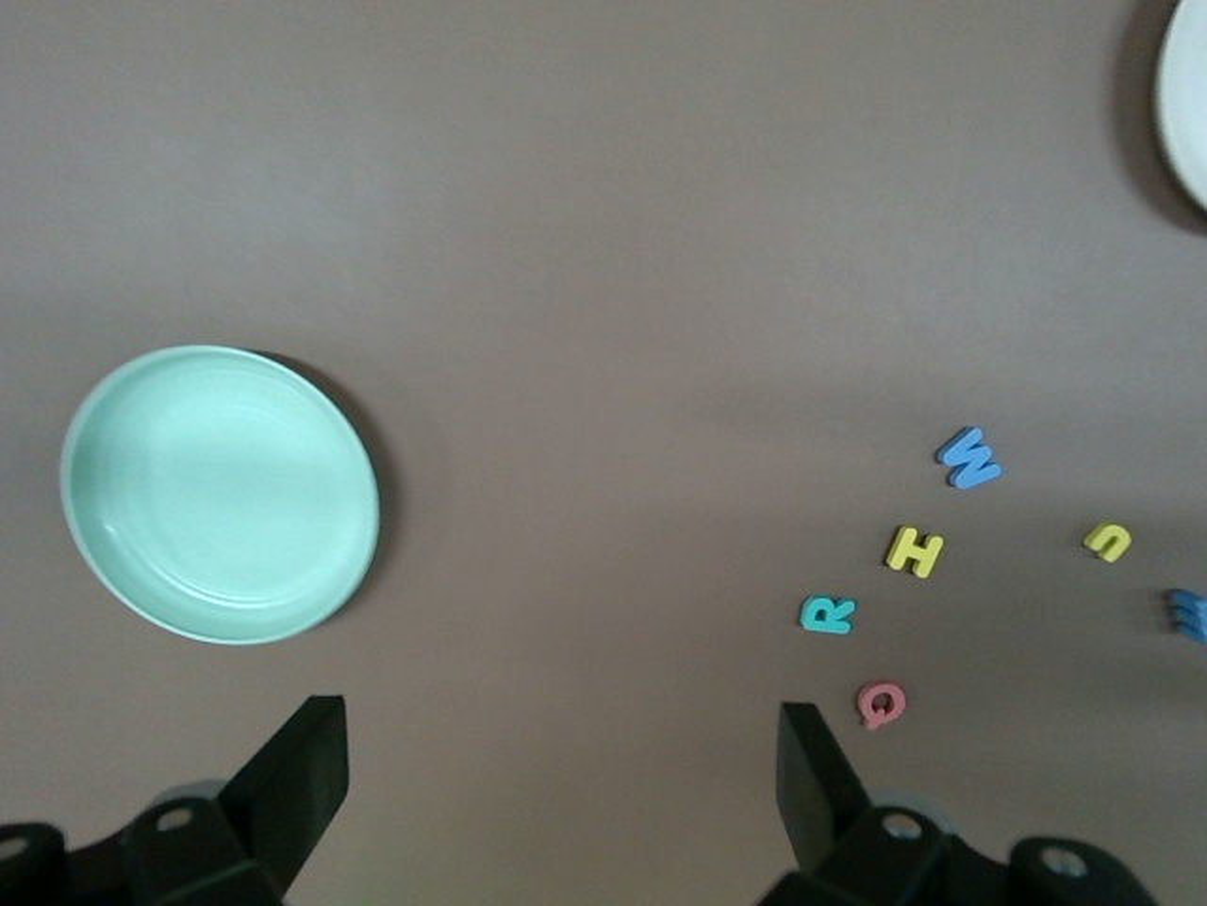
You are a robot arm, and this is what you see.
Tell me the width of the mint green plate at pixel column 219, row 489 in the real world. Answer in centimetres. Looks like 19.8 cm.
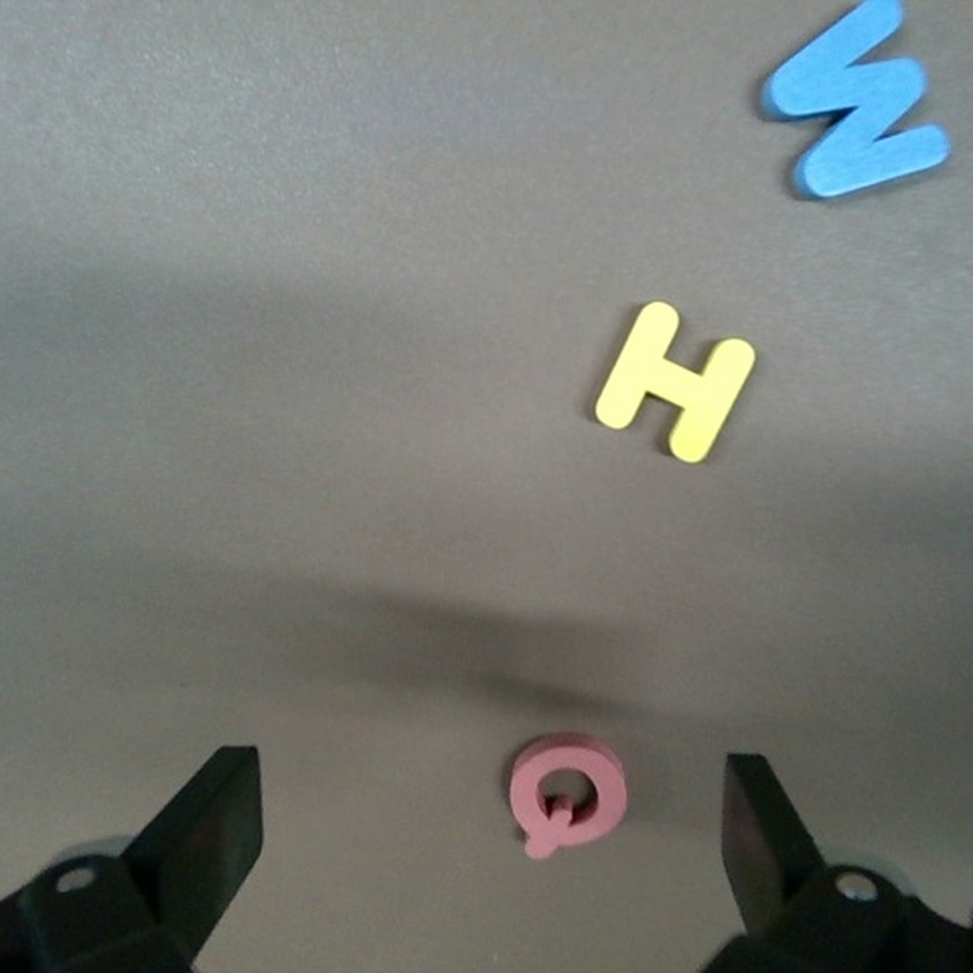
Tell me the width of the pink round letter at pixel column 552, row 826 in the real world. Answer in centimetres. Looks like 3.3 cm.
